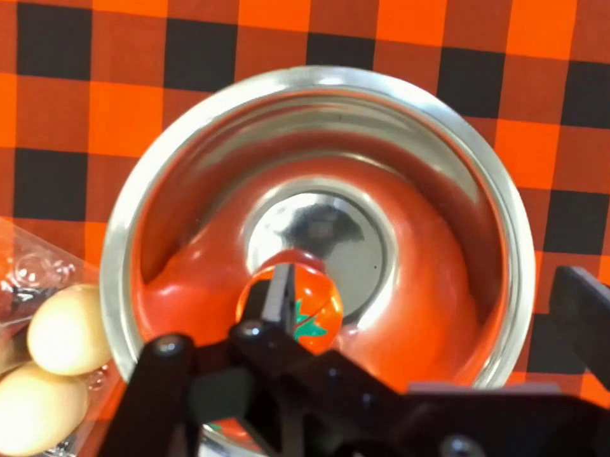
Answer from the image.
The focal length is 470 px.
<question>Give me the range from the camera to the metal bowl seen at x=333, y=228.
A. 559mm
B. 277mm
C. 137mm
D. 1131mm</question>
<answer>B.</answer>
<question>Between the point at x=587, y=63 and the metal bowl seen at x=333, y=228, how far is it?
A. 59mm
B. 106mm
C. 335mm
D. 188mm</question>
<answer>D.</answer>
<question>From the camera, how far is the point at x=286, y=188?
A. 269mm
B. 415mm
C. 175mm</question>
<answer>A.</answer>
<question>Guess how far the point at x=39, y=419 is from the lens.
A. 108mm
B. 161mm
C. 238mm</question>
<answer>C.</answer>
<question>Is the camera more than 100mm away from the point at x=488, y=350?
A. Yes
B. No</question>
<answer>A.</answer>
<question>depth of the point at x=557, y=263
A. 92mm
B. 291mm
C. 517mm
D. 163mm</question>
<answer>B.</answer>
